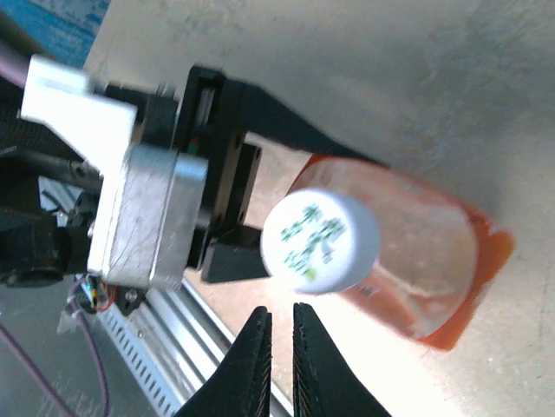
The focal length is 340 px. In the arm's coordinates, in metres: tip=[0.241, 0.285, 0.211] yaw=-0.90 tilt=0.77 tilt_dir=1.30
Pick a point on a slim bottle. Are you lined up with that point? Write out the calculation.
Slim bottle: at (359, 230)
Spot straight below the gripper: (346, 297)
Error right in the image ≈ 0.023 m
Error up in the image ≈ 0.025 m
Image right, in the arm's axes = (cos(yaw), sin(yaw)) = (cos(-0.90), sin(-0.90)) = (0.622, -0.783)
Image up, in the arm's axes = (-sin(yaw), cos(yaw)) = (0.783, 0.622)
Move = error right · image right + error up · image up = 0.023 · (0.622, -0.783) + 0.025 · (0.783, 0.622) = (0.034, -0.002) m
Goal = tip + move = (0.241, 0.285) + (0.034, -0.002) = (0.275, 0.283) m
Distance to move = √(0.034² + (-0.002)²) = 0.034 m
Lined up (within 0.02 m)? 0.034 ≥ 0.02, so no
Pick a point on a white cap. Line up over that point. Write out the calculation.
White cap: at (321, 234)
Spot straight below the gripper: (346, 297)
Error right in the image ≈ 0.013 m (measured in the arm's xy plane; from this camera angle, the point appears left of the landing spot)
Error up in the image ≈ 0.024 m
Image right, in the arm's axes = (cos(yaw), sin(yaw)) = (cos(-0.90), sin(-0.90)) = (0.622, -0.783)
Image up, in the arm's axes = (-sin(yaw), cos(yaw)) = (0.783, 0.622)
Move = error right · image right + error up · image up = 0.013 · (0.622, -0.783) + 0.024 · (0.783, 0.622) = (0.027, 0.005) m
Goal = tip + move = (0.241, 0.285) + (0.027, 0.005) = (0.268, 0.290) m
Distance to move = √(0.027² + 0.005²) = 0.027 m
Lined up already (within 0.02 m)? 0.027 ≥ 0.02, so no
